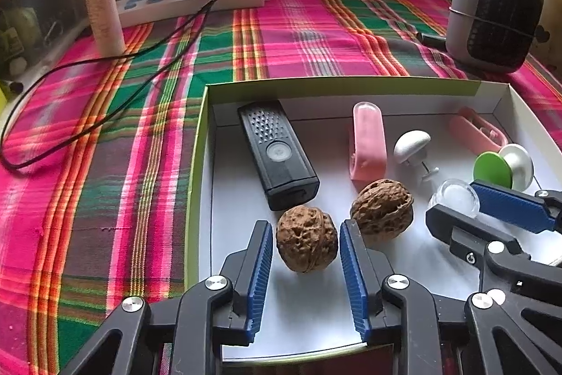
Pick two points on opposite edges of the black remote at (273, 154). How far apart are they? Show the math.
Physical size ≈ 2.5 cm
Opposite edges: (254, 161), (301, 145)
Apparent size = sqrt((301 - 254)^2 + (161 - 145)^2) = 50 px
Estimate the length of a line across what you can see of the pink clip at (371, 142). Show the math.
Physical size ≈ 2.0 cm
Opposite edges: (350, 142), (385, 142)
Apparent size = 385 - 350 = 35 px
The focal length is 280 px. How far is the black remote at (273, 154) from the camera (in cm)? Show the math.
Depth = focal length * physical size / apparent size = 280 * 2.5 / 50 = 14.0 cm
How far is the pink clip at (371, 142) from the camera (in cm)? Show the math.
Depth = focal length * physical size / apparent size = 280 * 2.0 / 35 = 16.0 cm
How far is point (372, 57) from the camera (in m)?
0.258
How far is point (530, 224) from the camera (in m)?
0.108
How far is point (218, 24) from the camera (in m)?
0.290
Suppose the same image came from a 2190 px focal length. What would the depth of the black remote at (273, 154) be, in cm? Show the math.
Depth = focal length * physical size / apparent size = 2190 * 2.5 / 50 = 109.5 cm
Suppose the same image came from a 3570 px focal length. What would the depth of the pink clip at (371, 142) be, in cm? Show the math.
Depth = focal length * physical size / apparent size = 3570 * 2.0 / 35 = 204.0 cm
